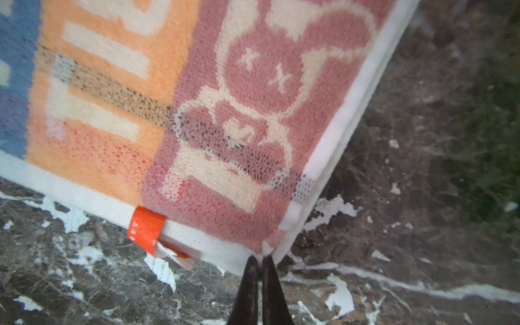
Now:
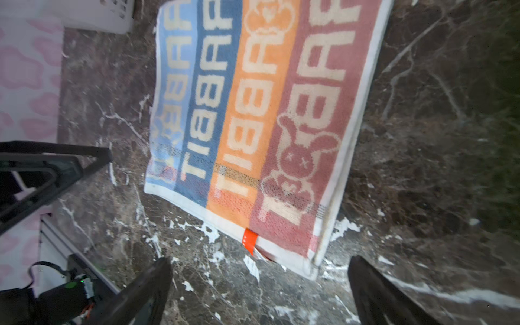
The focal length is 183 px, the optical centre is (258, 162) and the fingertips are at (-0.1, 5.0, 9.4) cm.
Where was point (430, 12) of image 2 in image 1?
out of view
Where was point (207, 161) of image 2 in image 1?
[12, 34]
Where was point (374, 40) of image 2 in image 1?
out of view
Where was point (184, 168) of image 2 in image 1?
out of view
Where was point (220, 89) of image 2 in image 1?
out of view
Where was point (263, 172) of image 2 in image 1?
[182, 89]
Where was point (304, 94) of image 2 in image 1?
out of view
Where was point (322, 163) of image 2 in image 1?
[324, 82]
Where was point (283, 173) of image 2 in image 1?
[230, 97]
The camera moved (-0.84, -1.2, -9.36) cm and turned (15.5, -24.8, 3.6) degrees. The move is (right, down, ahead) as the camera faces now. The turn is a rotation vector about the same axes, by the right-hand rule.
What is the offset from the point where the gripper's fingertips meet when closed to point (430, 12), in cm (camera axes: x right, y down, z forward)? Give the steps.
Match in image 1: out of view, so can't triangulate
Depth by eye ≈ 13.0 cm
Right of the camera ≈ 12.3 cm
Down from the camera ≈ -10.1 cm
Offset = (right, down, depth) - fingertips = (12.3, -10.1, 13.0) - (-0.1, 5.0, 9.4) = (12.4, -15.1, 3.6) cm
If I closed now, would that point be between the fingertips? no
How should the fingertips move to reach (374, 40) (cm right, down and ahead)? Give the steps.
Match in image 1: out of view, so can't triangulate
Depth by eye ≈ 14.0 cm
Right of the camera ≈ 8.9 cm
Down from the camera ≈ -8.9 cm
Offset = (right, down, depth) - fingertips = (8.9, -8.9, 14.0) - (-0.1, 5.0, 9.4) = (9.0, -13.9, 4.6) cm
If I closed now, would that point be between the fingertips? no
